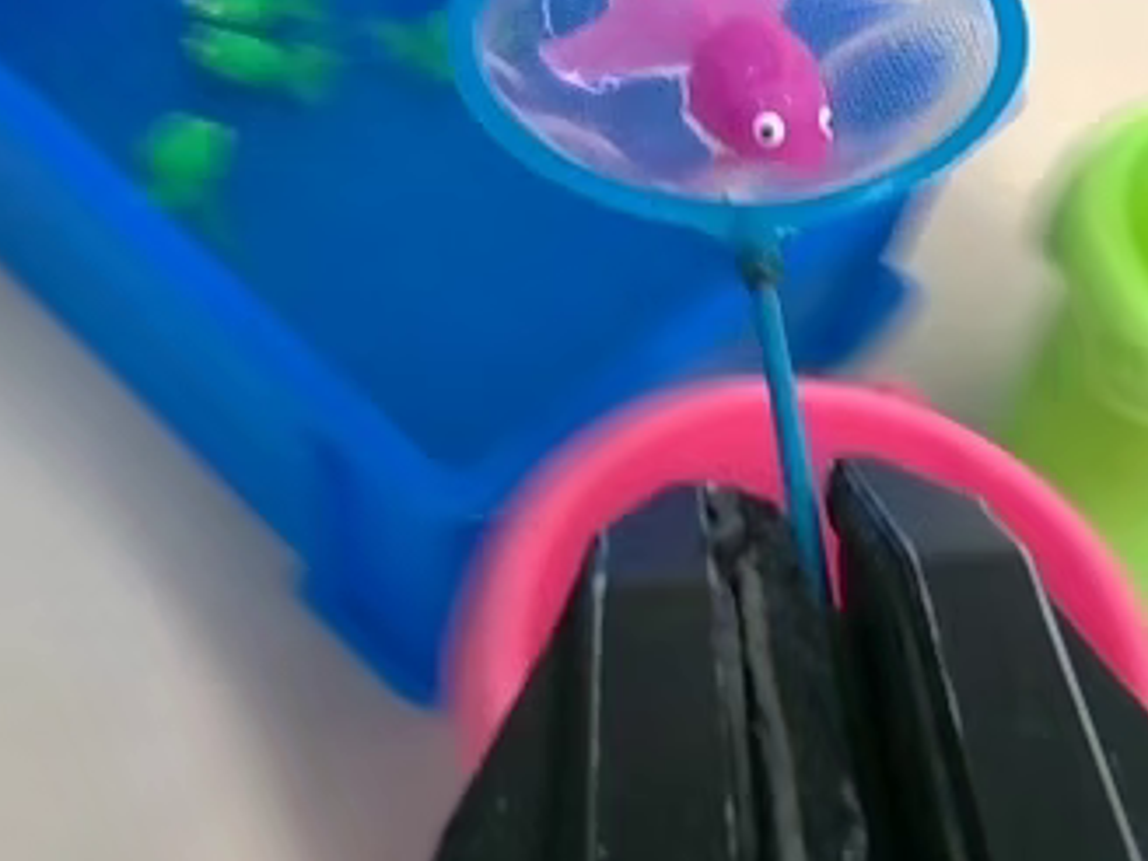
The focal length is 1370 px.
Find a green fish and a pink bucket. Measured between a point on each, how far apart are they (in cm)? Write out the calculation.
Green fish: at (236, 54), depth: about 35.3 cm
Pink bucket: at (701, 435), depth: about 23.6 cm
Difference in the image plane: about 15.4 cm
Depth difference = 35.3 - 23.6 = 11.7 cm
Distance = sqrt(difference in the image plane^2 + depth difference^2) = sqrt(15.4^2 + 11.7^2) = 19.3 cm
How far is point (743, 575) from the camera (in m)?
0.076
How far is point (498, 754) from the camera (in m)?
0.066
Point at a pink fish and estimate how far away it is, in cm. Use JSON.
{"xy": [701, 26], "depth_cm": 17.6}
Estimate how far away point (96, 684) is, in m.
0.260
